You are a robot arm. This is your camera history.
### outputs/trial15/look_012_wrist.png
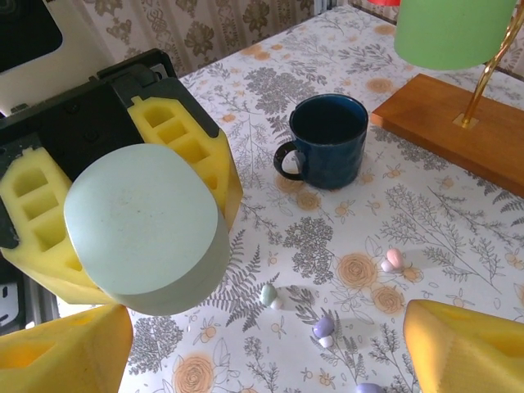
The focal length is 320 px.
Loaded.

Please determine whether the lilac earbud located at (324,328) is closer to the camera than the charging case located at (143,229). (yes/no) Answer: No.
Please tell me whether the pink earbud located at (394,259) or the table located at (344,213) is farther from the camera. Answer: The table.
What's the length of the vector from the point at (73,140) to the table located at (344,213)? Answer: 0.308 metres.
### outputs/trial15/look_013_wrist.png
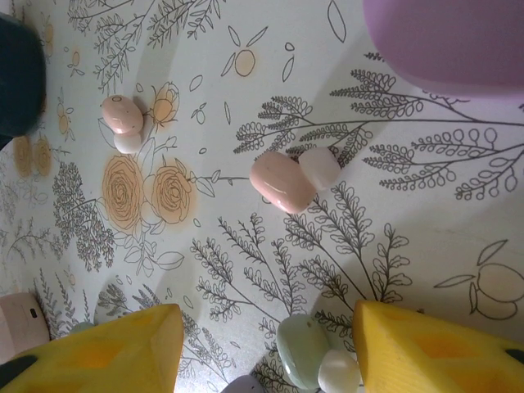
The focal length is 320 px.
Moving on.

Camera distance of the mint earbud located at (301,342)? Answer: 0.092 metres.
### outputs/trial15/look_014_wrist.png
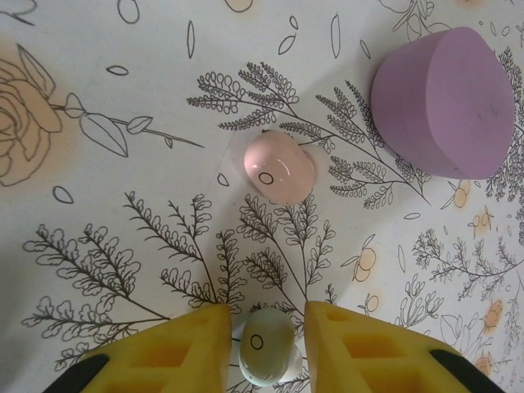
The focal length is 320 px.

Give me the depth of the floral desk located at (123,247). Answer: 0.077 metres.
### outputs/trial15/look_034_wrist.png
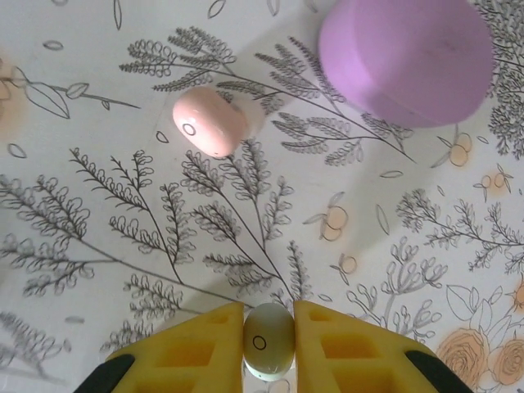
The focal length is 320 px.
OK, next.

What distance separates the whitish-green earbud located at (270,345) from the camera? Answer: 0.084 metres.
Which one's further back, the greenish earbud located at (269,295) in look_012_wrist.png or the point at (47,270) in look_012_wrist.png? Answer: The greenish earbud located at (269,295) in look_012_wrist.png.
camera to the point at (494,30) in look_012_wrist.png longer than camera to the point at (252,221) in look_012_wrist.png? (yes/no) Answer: No.
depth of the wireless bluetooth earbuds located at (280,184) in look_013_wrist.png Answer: 0.091 metres.
